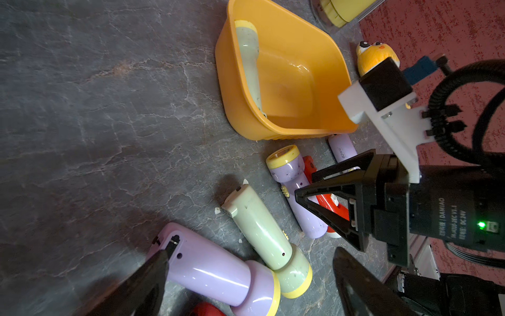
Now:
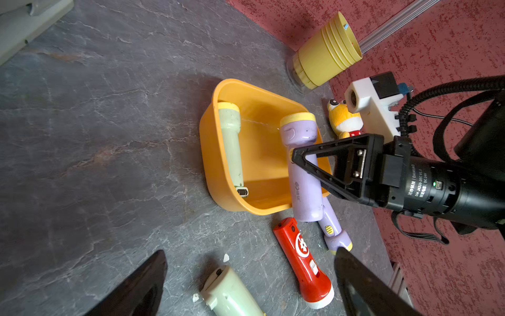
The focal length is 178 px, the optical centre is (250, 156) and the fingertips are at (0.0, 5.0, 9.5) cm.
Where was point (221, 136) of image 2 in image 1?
[239, 55]
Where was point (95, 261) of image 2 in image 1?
[124, 162]
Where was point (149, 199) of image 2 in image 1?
[169, 116]
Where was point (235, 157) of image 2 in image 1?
[254, 81]
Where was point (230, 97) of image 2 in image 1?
[247, 15]
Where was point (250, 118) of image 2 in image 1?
[269, 51]
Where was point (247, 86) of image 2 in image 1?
[266, 1]
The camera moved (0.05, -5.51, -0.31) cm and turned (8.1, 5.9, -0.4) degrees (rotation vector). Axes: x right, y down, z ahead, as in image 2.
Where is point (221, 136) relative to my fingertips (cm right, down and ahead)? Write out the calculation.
In image 1: (239, 55)
Lens distortion: small
Without the rotation = (239, 55) rotated by (-8.1, -5.9, 0.4) degrees = (222, 85)
Disparity in y = 85 − 136 = -51 px
Pixels from centre = 85 − 156 = -71 px
Depth = (focal length × move down − pixels from centre × move ahead) / disparity = (178 × (-5.51) − (-71) × (-0.31)) / (-51) = (-980.78 − 22.01) / (-51) = -1002.79 / (-51) = 19.7 cm
Right of the camera = (x − centre x) × depth / focal length = (221 − 250) × 19.7 / 178 = -3.2 cm
Down from the camera = (y − centre y) × depth / focal length = (136 − 156) × 19.7 / 178 = -2.2 cm
From the fingertips = (right, down, depth) − fingertips = (-3.2, -2.2, 19.7) − (0.0, 5.0, 9.5) = (-3.2, -7.2, 10.2) cm
Between the fingers? no
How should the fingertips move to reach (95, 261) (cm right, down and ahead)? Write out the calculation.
In image 1: (124, 162)
Lens distortion: small, but non-square pixels can throw off triangulation
Estimated depth ≈ 14.6 cm
Right of the camera ≈ -12.9 cm
Down from the camera ≈ 8.1 cm
From the fingertips = (right, down, depth) − fingertips = (-12.9, 8.1, 14.6) − (0.0, 5.0, 9.5) = (-12.9, 3.1, 5.1) cm
Between the fingers? no
